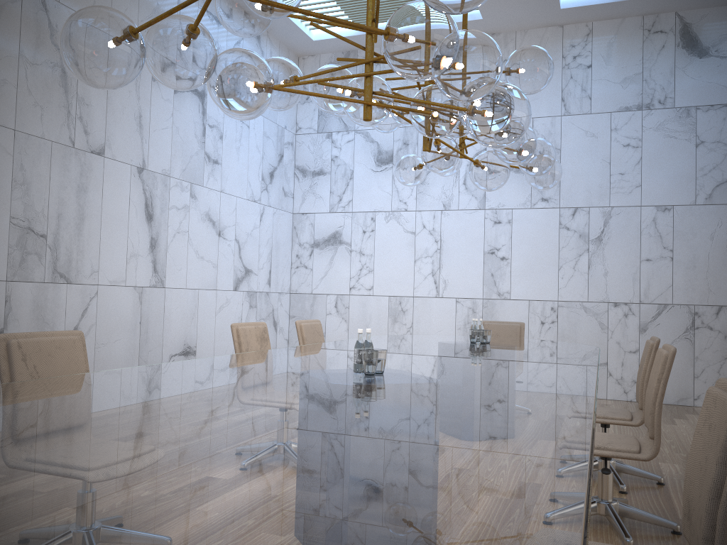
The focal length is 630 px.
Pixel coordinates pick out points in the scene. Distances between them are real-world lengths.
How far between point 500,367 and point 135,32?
2.46 meters

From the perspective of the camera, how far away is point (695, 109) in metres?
7.92

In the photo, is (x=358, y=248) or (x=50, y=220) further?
(x=358, y=248)

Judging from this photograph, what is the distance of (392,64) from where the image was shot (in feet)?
7.58

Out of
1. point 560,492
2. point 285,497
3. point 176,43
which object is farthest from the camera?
point 176,43

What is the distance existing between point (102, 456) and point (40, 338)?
180 centimetres

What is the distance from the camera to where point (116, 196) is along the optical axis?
6.29 m

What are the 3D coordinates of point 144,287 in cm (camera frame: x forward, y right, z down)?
(673, -234, 16)

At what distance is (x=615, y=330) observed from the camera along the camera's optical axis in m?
8.12

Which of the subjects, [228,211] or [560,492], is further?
[228,211]

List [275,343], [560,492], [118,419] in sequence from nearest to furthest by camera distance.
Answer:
[560,492]
[118,419]
[275,343]

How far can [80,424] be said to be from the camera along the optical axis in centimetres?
169

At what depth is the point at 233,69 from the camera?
2.58 m

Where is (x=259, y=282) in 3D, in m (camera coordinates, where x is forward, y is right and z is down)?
(8.94, -1.48, 0.15)

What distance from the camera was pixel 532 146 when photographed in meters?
4.02

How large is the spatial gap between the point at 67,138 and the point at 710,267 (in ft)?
24.1

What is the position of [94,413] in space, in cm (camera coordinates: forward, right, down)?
(185, -79, 41)

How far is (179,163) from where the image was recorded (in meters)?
7.23

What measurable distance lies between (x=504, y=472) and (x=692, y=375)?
7.51m

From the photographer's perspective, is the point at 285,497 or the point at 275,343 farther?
the point at 275,343

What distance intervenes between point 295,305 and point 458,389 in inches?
288

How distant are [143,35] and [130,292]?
2709mm

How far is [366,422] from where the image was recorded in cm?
184
